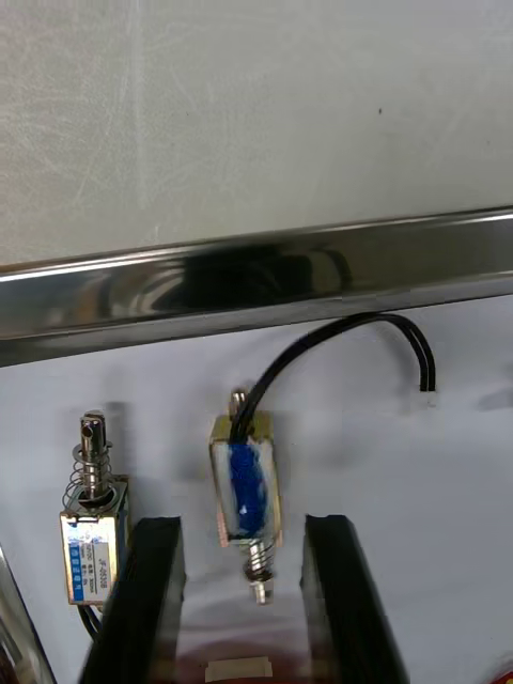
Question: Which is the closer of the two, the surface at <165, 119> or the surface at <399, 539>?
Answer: the surface at <165, 119>

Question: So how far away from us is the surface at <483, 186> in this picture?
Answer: roughly 98 millimeters

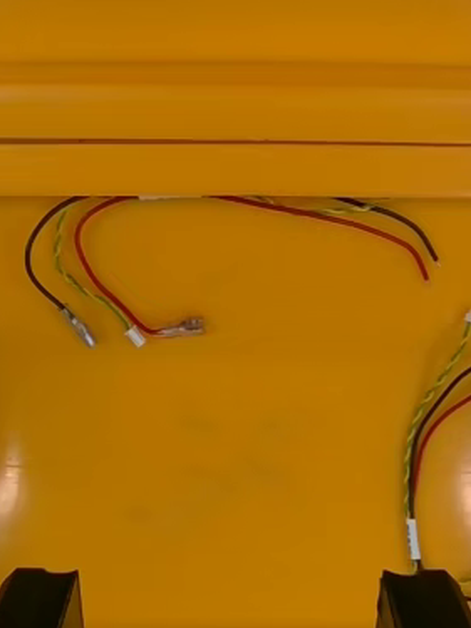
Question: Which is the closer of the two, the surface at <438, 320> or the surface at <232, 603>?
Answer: the surface at <438, 320>

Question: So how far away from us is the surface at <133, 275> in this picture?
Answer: roughly 267 millimeters

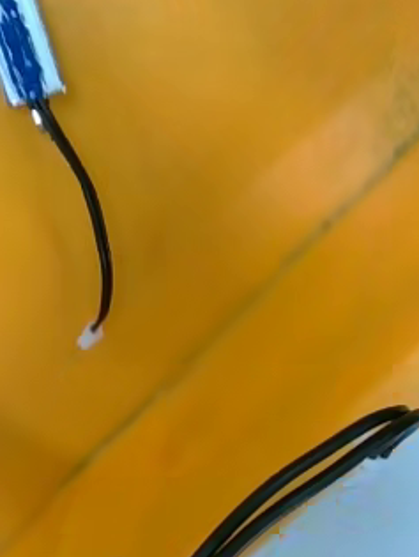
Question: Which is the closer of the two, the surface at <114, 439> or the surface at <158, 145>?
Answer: the surface at <158, 145>

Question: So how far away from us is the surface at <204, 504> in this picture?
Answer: roughly 192 millimeters

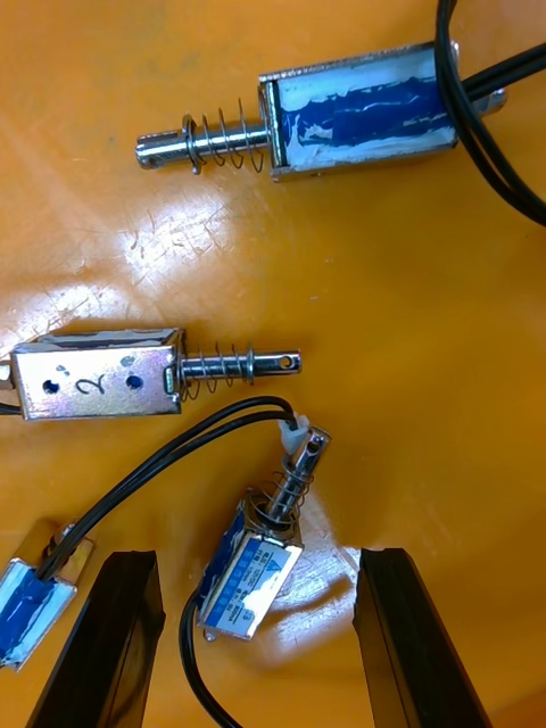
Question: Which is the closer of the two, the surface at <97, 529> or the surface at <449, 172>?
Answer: the surface at <449, 172>

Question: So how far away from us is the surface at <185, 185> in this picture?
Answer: roughly 86 millimeters

